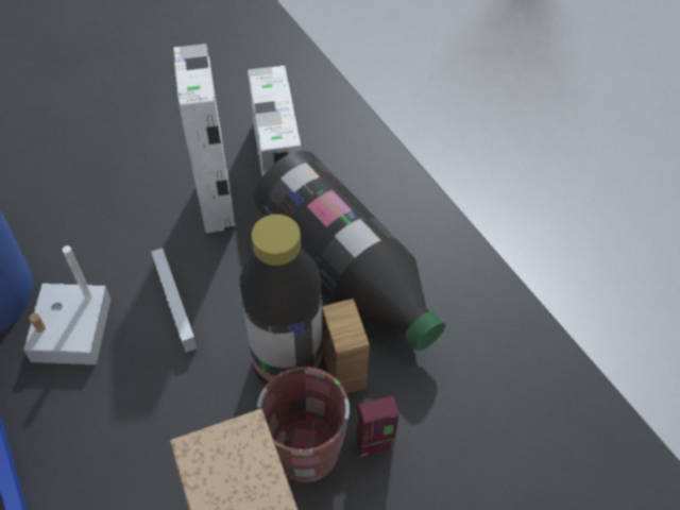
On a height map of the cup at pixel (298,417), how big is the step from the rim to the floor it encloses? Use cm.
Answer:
7.2
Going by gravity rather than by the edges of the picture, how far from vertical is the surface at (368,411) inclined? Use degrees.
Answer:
89
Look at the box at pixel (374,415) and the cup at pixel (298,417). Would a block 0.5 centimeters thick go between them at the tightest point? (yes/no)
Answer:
yes
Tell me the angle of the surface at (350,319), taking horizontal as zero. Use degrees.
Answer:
0
